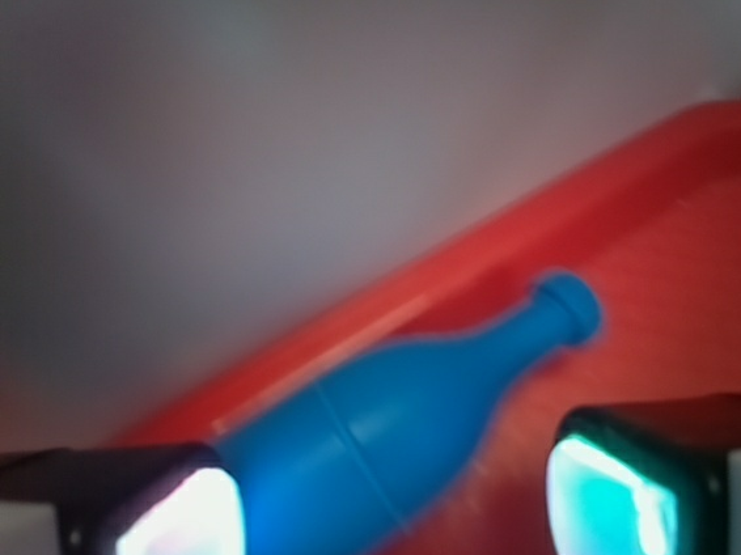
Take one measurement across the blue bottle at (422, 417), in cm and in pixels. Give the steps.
Actual size ≈ 7.7 cm
Edge pixels: (246, 529), (599, 306)
Apparent size = √((599 - 246)² + (529 - 306)²) = 418 px
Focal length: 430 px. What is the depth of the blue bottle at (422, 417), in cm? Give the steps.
Depth = focal length · actual size / apparent size = 430 · 7.7 / 418 = 7.9 cm
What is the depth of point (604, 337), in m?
0.105
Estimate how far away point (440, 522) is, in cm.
8.9
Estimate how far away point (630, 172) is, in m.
0.112
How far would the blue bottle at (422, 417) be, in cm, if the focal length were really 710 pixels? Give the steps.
Depth = focal length · actual size / apparent size = 710 · 7.7 / 418 = 13.1 cm
